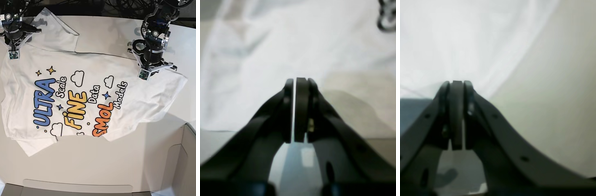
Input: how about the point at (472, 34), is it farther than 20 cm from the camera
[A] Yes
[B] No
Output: B
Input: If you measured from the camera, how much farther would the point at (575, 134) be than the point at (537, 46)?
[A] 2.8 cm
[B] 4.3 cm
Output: B
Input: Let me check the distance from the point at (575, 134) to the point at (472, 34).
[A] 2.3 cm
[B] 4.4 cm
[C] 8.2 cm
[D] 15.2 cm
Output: D
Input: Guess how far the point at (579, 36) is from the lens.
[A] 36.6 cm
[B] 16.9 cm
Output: B
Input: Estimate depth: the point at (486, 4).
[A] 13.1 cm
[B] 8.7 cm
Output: A
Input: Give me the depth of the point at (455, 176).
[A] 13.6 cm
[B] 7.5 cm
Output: A
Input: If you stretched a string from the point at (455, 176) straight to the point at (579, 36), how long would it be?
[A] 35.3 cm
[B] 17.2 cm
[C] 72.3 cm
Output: B
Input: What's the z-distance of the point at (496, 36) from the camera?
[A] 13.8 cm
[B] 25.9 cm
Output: A
